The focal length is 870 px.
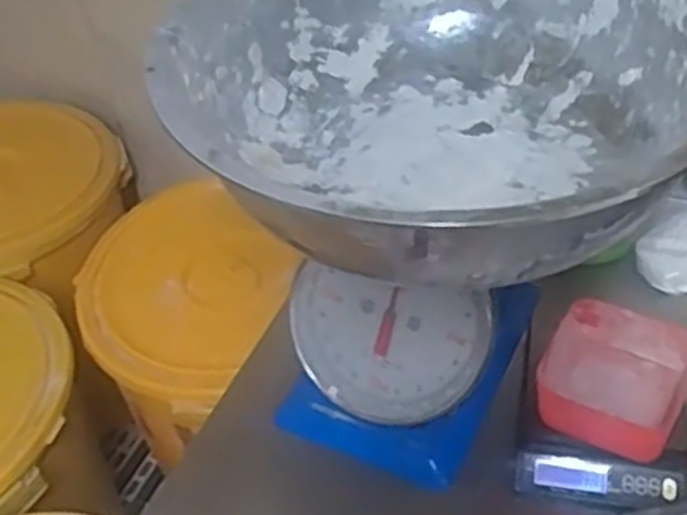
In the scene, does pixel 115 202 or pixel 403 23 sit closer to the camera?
pixel 403 23

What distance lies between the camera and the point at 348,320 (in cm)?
84.4

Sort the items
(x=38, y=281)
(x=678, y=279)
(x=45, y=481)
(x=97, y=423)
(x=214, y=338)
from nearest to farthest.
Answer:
(x=678, y=279)
(x=45, y=481)
(x=214, y=338)
(x=38, y=281)
(x=97, y=423)

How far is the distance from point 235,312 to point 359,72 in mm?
492

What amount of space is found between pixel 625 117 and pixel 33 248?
3.074ft

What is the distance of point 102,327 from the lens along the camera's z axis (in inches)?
45.54

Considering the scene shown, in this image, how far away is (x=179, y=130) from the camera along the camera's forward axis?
597mm

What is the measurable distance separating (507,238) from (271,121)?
310 mm

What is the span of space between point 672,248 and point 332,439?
0.435m

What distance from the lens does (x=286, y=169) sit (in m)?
0.734

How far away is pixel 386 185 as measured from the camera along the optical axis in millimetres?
725

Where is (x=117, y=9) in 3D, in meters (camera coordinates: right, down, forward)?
(-0.352, -0.386, 1.350)

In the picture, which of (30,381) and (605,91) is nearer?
(605,91)

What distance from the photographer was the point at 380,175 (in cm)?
73.4

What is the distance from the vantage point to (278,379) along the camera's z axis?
2.882 ft

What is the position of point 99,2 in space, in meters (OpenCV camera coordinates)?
(-0.371, -0.389, 1.321)

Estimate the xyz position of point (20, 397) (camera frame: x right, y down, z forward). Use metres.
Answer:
(-0.399, 0.173, 1.101)

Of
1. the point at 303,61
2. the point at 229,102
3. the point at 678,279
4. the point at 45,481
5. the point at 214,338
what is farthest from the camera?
the point at 214,338

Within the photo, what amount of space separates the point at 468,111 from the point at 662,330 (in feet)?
0.918

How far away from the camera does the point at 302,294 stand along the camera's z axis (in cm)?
85.6

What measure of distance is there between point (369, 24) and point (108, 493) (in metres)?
1.172

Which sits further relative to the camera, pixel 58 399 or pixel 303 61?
pixel 58 399

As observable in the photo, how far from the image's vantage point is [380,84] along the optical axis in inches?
32.56
